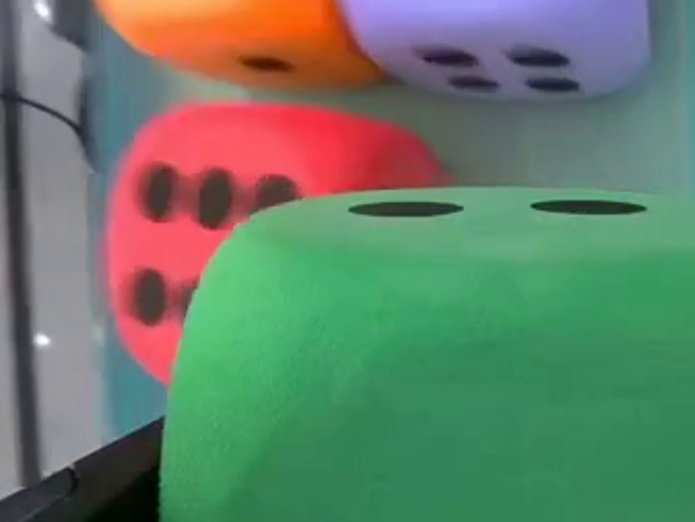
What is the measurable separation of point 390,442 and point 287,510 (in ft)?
0.038

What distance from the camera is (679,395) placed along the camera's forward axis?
0.057 metres

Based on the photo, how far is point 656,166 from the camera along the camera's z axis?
0.195 m

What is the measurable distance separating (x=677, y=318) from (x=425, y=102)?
0.180m

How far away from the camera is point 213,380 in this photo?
67 mm

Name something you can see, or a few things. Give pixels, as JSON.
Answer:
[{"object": "red die", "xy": [184, 236]}]

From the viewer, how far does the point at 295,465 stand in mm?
61

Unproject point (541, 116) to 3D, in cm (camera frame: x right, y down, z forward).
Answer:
(6.3, -4.7, 21.3)

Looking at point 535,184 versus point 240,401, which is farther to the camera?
point 535,184

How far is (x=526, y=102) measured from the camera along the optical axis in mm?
212

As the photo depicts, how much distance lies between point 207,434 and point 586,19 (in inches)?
4.57

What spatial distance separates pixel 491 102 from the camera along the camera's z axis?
21.8 cm

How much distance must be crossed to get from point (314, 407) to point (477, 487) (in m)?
0.017

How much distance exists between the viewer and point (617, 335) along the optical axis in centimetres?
5.8

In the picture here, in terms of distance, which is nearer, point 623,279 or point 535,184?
point 623,279

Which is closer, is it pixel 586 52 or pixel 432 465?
pixel 432 465

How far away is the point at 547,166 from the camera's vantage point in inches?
8.33

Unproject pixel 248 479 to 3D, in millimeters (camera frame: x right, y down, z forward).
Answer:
(-9, 20, 63)
